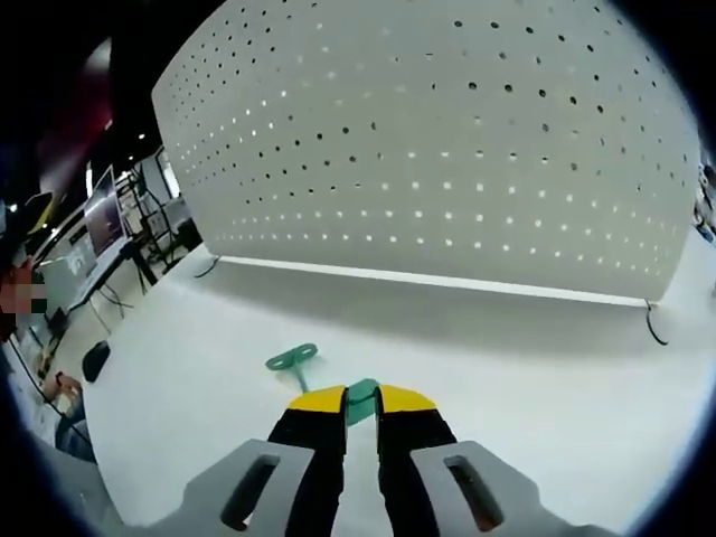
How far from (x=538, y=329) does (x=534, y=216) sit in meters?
0.094

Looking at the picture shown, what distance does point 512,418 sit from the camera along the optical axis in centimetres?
11.1

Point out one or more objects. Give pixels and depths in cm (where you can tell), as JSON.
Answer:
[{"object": "pegboard", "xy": [448, 145], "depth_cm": 14.4}, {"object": "cable", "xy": [656, 336]}]

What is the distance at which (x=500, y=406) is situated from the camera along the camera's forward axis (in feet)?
0.396

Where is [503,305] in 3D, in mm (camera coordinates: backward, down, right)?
(-186, 26, 129)

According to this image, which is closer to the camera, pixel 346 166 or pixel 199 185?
pixel 346 166

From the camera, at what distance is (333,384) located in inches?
6.49

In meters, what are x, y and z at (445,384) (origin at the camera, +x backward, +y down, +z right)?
(-0.147, 0.075, 0.059)

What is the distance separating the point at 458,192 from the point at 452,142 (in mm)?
40

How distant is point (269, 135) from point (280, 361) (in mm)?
209

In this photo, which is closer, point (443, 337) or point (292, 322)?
point (443, 337)

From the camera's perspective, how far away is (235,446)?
0.414 ft

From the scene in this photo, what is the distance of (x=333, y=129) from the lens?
6.57 inches

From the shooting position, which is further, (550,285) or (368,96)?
(550,285)

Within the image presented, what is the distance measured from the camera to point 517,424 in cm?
10.6

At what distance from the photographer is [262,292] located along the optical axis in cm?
27.8

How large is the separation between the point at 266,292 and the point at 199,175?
0.683ft

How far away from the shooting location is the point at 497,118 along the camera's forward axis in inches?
4.49
